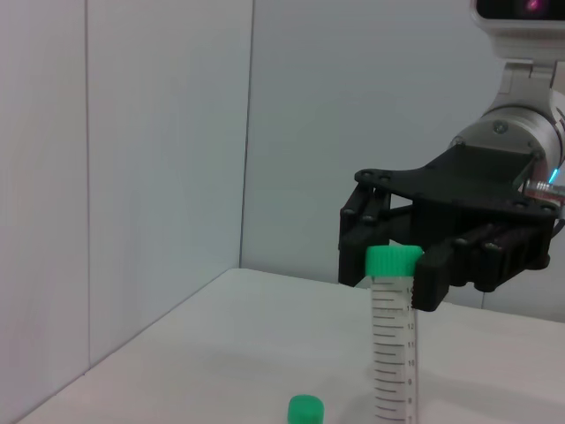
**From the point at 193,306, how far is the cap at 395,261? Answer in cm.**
~51.1 cm

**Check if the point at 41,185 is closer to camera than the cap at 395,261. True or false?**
False.

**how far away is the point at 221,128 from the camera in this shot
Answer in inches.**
29.3 in, roughly.

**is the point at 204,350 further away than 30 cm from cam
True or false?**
True.

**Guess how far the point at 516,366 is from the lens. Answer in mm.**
626 mm from the camera.

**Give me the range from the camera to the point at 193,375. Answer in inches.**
Somewhere near 21.6 in.

